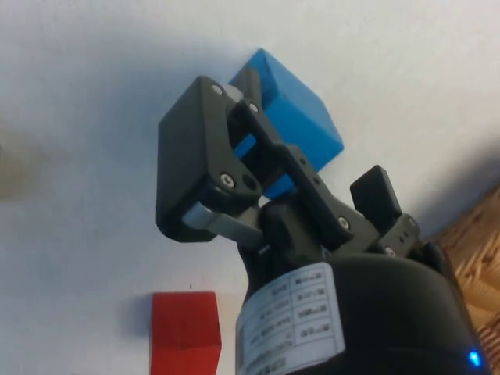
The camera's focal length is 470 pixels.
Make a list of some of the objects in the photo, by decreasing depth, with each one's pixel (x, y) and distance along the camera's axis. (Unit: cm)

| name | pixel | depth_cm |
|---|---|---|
| red block | [185, 337] | 34.0 |
| brown wicker basket | [472, 244] | 31.4 |
| blue block | [301, 118] | 22.0 |

